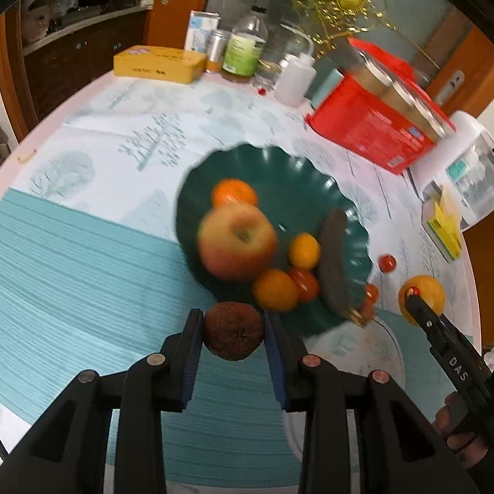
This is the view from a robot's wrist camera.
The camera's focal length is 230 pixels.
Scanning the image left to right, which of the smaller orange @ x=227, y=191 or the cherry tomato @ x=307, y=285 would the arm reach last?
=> The cherry tomato
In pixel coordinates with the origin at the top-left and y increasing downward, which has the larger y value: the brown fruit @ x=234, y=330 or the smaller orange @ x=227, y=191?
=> The brown fruit
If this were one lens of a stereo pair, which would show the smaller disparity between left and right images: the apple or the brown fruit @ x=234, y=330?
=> The apple
